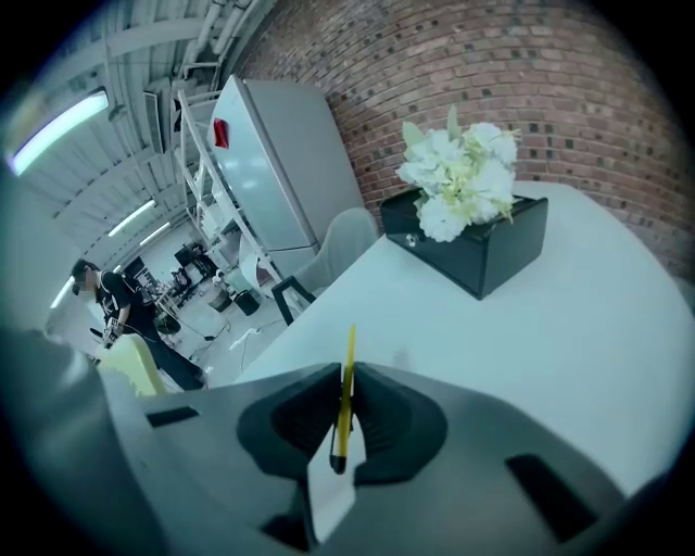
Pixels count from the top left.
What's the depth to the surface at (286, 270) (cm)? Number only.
107.6

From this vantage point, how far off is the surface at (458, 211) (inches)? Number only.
4.9

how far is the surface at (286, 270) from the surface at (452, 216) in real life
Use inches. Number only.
42.5

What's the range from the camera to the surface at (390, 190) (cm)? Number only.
94.3

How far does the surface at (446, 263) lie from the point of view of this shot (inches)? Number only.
7.2

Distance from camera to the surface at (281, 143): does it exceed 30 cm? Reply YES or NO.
YES

